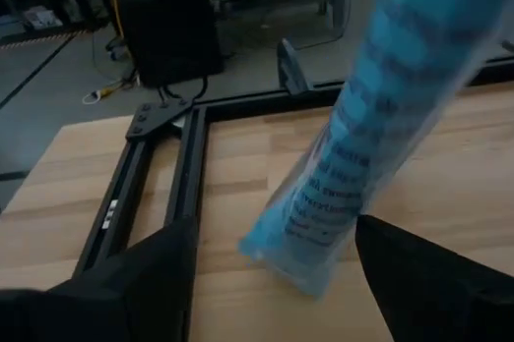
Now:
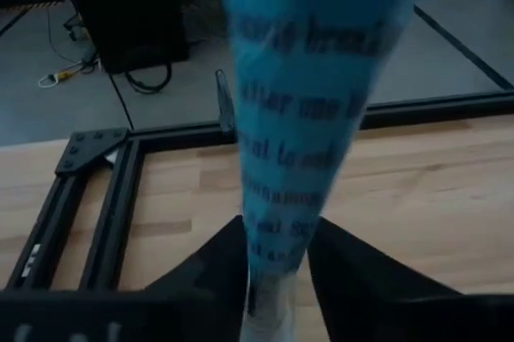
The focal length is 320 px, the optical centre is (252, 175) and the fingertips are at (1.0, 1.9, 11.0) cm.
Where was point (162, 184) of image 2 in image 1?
[232, 148]
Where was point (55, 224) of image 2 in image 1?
[130, 183]
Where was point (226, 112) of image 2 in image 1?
[295, 76]
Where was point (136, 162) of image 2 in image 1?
[204, 127]
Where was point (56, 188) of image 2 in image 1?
[127, 152]
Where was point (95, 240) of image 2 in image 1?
[172, 195]
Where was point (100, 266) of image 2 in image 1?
[181, 217]
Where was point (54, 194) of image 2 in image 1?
[126, 157]
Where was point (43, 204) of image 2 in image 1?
[116, 167]
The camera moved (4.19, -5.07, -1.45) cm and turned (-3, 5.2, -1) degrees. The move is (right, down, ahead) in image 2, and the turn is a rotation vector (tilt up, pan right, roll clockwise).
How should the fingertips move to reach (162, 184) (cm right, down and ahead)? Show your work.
In image 1: (232, 148)
Lens distortion: small
Without the rotation = (232, 148) rotated by (3, -5.2, 1) degrees = (203, 130)
Disparity in y = 130 - 184 = -54 px
Pixels from centre = 130 - 175 = -45 px
Depth = (focal length · move down - pixels from centre · move ahead) / disparity = (320 · (-5.07) - (-45) · (-1.45)) / (-54) = (-1622.4 - 65.25) / (-54) = -1687.65 / (-54) = 31.3 cm
Right of the camera = (x - centre x) · depth / focal length = (162 - 252) · 31.3 / 320 = -8.8 cm
Down from the camera = (y - centre y) · depth / focal length = (184 - 175) · 31.3 / 320 = 0.9 cm
From the fingertips = (right, down, depth) - fingertips = (-8.8, 0.9, 31.3) - (1.0, 1.9, 11.0) = (-9.8, -1.0, 20.3) cm
Would closing now pinch that exact spot? no
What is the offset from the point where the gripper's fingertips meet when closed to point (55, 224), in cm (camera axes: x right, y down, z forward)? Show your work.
In image 1: (130, 183)
Lens distortion: small
Without the rotation = (130, 183) rotated by (3, -5.2, 1) degrees = (95, 164)
Disparity in y = 164 - 224 = -60 px
Pixels from centre = 164 - 175 = -11 px
Depth = (focal length · move down - pixels from centre · move ahead) / disparity = (320 · (-5.07) - (-11) · (-1.45)) / (-60) = (-1622.4 - 15.95) / (-60) = -1638.35 / (-60) = 27.3 cm
Right of the camera = (x - centre x) · depth / focal length = (55 - 252) · 27.3 / 320 = -16.8 cm
Down from the camera = (y - centre y) · depth / focal length = (224 - 175) · 27.3 / 320 = 4.2 cm
From the fingertips = (right, down, depth) - fingertips = (-16.8, 4.2, 27.3) - (1.0, 1.9, 11.0) = (-17.8, 2.3, 16.3) cm
Would closing now pinch that exact spot? no
